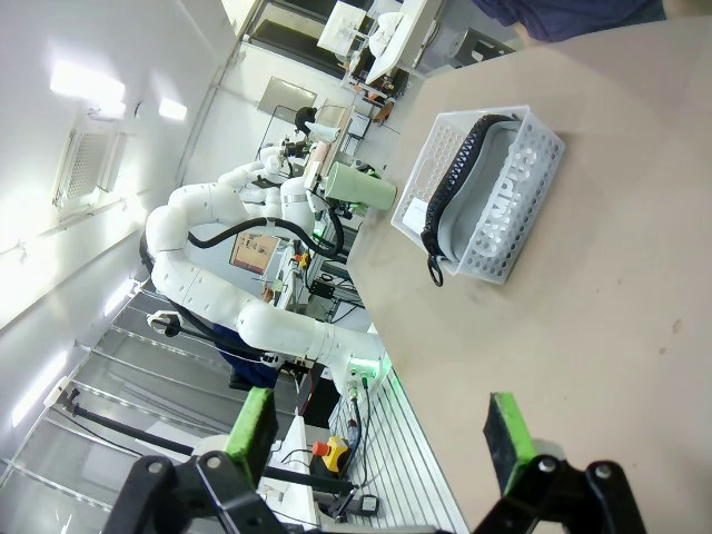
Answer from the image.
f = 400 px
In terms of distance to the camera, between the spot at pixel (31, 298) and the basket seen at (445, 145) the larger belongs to the spot at pixel (31, 298).
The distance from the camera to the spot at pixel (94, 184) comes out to 2.6 m.
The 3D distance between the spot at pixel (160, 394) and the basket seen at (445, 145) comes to 3.6 m.
